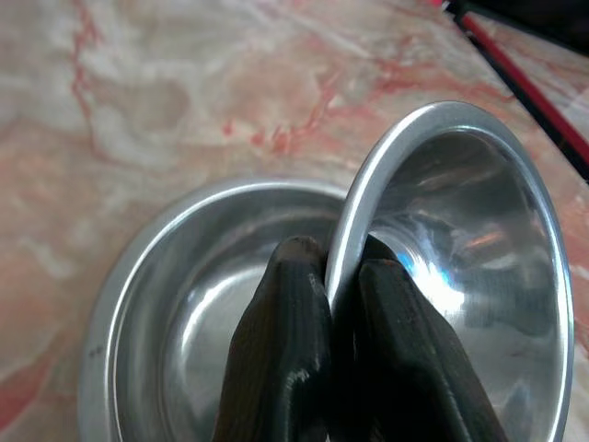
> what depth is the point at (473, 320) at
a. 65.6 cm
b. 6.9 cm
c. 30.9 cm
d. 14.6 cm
d
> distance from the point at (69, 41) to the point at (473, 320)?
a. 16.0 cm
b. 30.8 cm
b
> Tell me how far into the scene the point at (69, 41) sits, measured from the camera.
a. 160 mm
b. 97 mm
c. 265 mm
c
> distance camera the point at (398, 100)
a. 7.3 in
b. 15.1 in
b
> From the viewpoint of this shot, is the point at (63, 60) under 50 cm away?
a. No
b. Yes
b
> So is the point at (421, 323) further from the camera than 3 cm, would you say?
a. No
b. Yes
b
